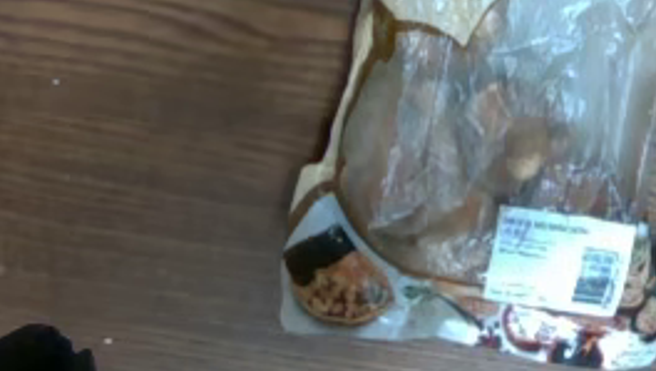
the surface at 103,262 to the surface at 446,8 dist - 174 millimeters
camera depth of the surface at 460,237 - 289 millimeters
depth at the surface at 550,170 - 279 millimeters
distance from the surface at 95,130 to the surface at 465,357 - 173 millimeters
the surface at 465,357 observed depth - 337 millimeters
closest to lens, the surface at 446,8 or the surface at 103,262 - the surface at 446,8
